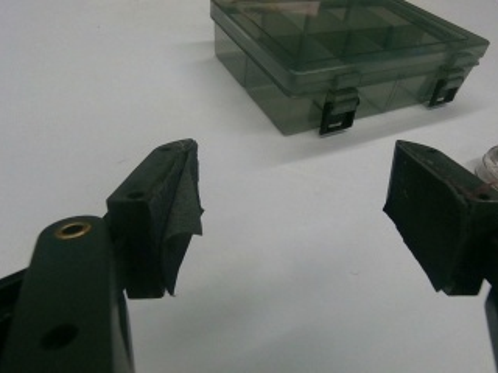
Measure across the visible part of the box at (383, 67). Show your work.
True span ≈ 20.7 cm
Edges: (226, 67), (472, 67)
Span in pixels = 472 − 226 = 246 px
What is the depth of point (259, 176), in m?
0.20
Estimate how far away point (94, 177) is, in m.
0.18
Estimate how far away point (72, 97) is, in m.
0.23
